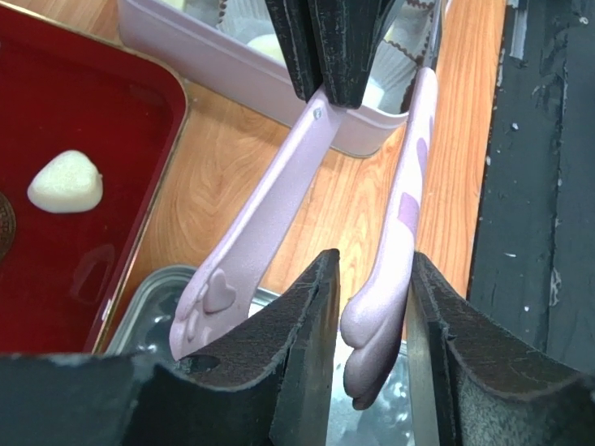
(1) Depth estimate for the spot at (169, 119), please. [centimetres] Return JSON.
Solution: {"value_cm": 32.1}
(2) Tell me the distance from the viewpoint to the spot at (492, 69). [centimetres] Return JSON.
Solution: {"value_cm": 40.2}
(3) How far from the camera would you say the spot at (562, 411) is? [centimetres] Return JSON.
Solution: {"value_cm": 3.7}
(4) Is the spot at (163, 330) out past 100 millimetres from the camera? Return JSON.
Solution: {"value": true}
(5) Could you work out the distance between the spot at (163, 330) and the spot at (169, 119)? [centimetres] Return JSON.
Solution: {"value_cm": 12.1}
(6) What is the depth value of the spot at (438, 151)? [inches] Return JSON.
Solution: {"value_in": 14.4}
